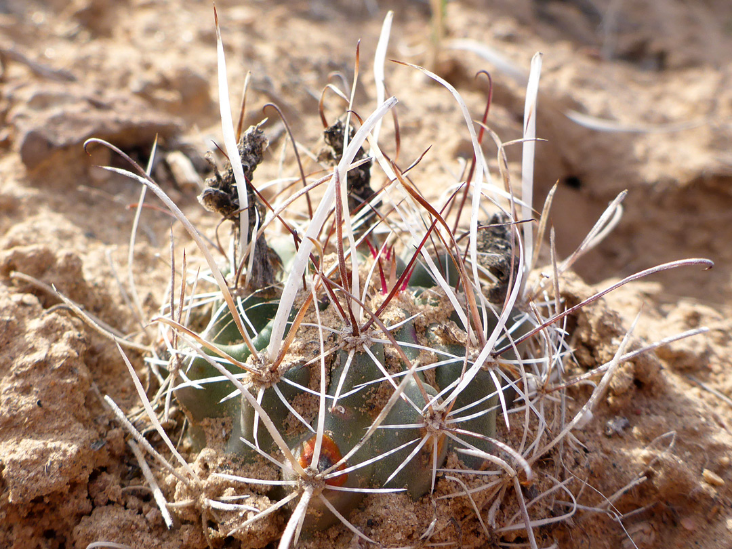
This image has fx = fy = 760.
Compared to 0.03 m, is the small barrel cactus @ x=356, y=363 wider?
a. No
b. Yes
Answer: b
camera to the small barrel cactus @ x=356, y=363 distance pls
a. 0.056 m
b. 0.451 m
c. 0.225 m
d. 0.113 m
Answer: d
